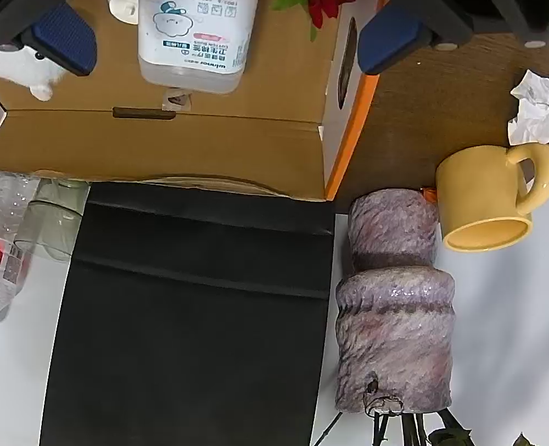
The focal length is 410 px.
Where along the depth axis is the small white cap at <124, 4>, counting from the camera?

21.7 centimeters

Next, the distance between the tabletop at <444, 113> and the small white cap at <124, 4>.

26.2 centimeters

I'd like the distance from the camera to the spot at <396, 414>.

35.3 centimeters

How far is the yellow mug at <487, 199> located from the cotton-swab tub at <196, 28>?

28.6 centimeters

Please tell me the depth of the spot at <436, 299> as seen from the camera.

39.4 centimeters

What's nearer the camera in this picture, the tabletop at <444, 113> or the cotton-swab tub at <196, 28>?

The cotton-swab tub

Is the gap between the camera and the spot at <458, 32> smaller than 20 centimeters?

Yes

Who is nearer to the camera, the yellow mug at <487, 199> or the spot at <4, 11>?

The spot at <4, 11>

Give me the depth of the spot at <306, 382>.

36.8 centimeters

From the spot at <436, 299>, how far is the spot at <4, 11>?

41.7 centimeters

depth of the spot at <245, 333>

37.8 centimeters

